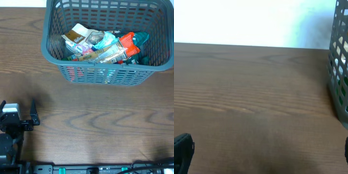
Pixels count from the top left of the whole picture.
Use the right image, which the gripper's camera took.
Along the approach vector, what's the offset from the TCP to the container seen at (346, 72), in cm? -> Approx. 18.2 centimetres
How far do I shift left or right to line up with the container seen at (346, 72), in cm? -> 13.3 centimetres right
